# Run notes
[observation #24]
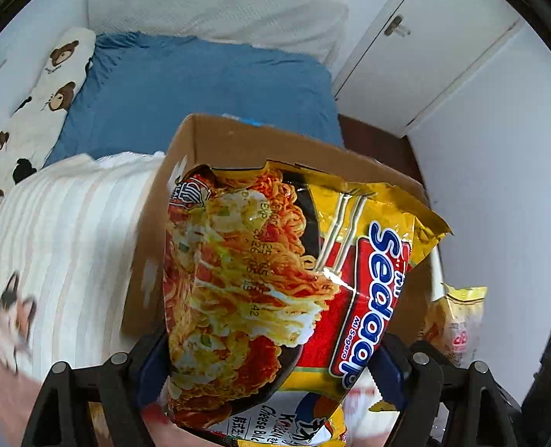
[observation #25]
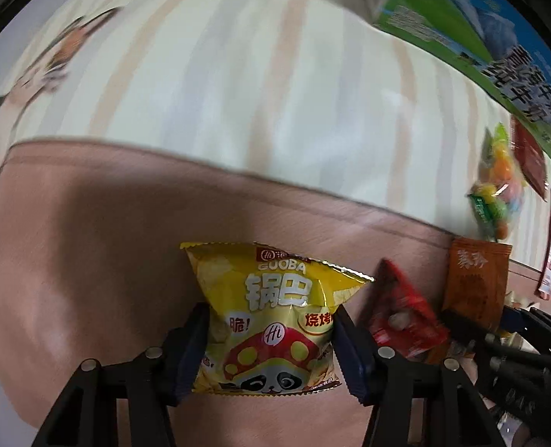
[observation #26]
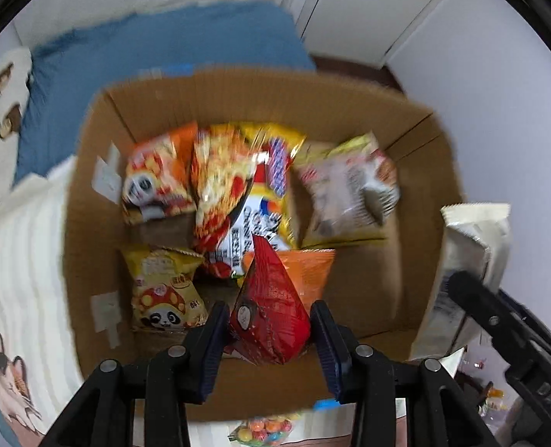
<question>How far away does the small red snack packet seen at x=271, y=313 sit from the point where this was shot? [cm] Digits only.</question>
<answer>8.5</answer>
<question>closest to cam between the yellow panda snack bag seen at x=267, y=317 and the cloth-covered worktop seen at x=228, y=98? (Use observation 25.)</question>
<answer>yellow panda snack bag</answer>
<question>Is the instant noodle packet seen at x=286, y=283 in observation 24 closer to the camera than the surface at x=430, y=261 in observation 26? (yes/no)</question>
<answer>yes</answer>
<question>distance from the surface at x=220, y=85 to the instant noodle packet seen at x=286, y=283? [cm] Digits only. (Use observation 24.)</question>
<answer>106.1</answer>
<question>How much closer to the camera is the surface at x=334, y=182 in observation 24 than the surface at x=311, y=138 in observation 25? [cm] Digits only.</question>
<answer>3.5</answer>
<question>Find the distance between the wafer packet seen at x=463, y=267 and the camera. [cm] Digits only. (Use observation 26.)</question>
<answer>10.6</answer>
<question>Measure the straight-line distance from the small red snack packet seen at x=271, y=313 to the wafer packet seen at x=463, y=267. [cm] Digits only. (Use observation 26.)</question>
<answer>11.6</answer>
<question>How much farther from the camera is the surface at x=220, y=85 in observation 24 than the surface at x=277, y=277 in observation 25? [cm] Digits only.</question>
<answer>80.2</answer>
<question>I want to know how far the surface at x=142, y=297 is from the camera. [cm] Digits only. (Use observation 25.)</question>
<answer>11.0</answer>
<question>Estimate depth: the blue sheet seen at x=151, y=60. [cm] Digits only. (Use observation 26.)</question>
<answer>65.4</answer>
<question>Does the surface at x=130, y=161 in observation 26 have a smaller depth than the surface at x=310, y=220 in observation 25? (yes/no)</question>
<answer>no</answer>
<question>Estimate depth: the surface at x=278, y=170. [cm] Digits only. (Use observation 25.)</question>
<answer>12.1</answer>
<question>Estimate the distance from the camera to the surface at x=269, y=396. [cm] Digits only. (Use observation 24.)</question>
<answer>7.3</answer>
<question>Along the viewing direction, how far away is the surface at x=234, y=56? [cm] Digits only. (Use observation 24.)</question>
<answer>99.3</answer>
